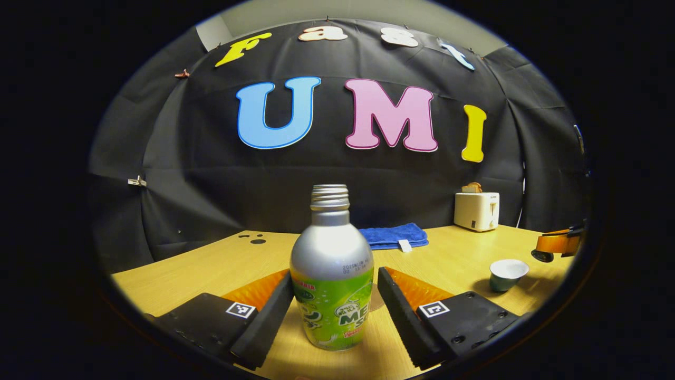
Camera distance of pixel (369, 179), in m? Somewhere near 0.568 m.
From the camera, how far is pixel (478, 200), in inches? That's 19.1 in.
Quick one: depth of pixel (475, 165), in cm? It's 58.3 cm away.
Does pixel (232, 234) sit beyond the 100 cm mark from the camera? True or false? false
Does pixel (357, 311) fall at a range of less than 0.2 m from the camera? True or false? true
